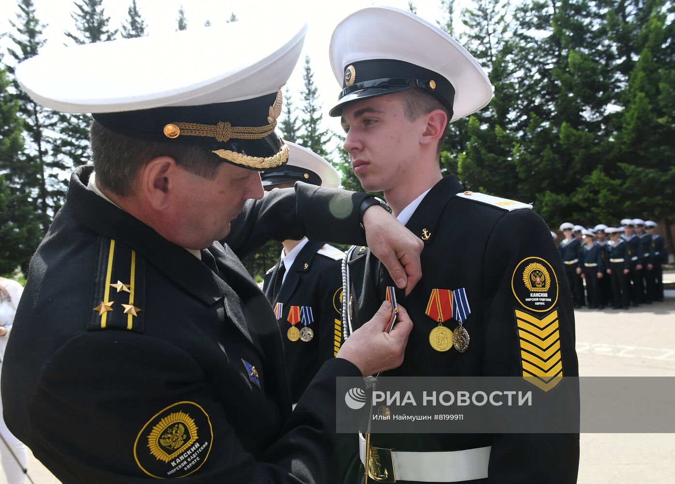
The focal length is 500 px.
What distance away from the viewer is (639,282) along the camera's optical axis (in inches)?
559

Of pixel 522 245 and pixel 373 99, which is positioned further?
pixel 373 99

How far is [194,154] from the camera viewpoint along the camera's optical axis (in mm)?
1354

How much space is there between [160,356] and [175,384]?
83 mm

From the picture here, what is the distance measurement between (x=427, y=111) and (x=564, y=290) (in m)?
0.96

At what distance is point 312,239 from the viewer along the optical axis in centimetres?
221

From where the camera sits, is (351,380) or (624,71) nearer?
(351,380)

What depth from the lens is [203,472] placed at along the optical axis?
3.95ft

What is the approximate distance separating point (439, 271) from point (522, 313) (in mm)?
353

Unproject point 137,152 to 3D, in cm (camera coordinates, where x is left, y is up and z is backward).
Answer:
(53, 24, -132)

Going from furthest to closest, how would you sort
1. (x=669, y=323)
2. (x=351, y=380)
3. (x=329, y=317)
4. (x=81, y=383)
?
1. (x=669, y=323)
2. (x=329, y=317)
3. (x=351, y=380)
4. (x=81, y=383)

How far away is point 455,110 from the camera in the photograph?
253 cm

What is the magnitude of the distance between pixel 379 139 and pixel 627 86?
28.3 metres

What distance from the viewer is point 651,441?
15.7 feet

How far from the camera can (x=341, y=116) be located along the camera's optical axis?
2.28 metres

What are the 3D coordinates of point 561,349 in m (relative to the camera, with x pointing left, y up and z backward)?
(-0.75, -0.36, -1.65)

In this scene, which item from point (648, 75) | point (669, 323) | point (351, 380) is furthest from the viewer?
point (648, 75)

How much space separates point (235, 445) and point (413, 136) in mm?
1411

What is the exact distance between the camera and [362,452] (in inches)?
83.7

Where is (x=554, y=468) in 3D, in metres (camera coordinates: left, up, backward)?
(-0.69, -0.72, -1.58)

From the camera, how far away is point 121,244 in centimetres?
137

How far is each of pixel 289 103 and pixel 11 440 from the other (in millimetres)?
32601

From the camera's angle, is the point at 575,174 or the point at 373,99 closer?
the point at 373,99
